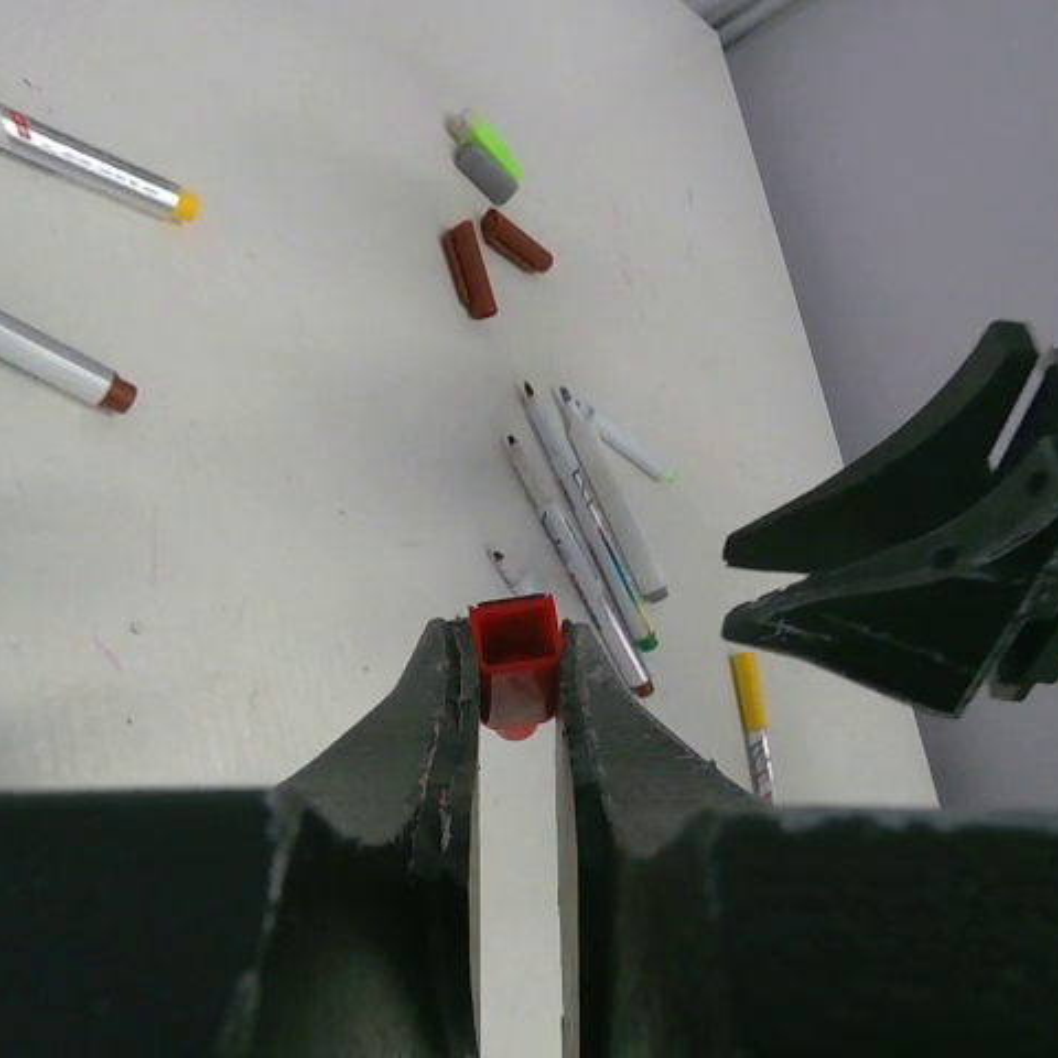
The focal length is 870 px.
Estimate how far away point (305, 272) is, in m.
0.304
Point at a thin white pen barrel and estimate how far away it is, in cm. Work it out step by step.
Location: (585, 439)
Opposite edges: (569, 405), (658, 600)
Size in the image = √((658 − 569)² + (600 − 405)²) = 214 px
Real size ≈ 10.2 cm
Distance from the camera = focal length × real size ÷ size in the image = 870 × 10.2 ÷ 214 = 41.5 cm
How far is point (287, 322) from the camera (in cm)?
29.2
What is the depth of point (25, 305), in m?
0.225
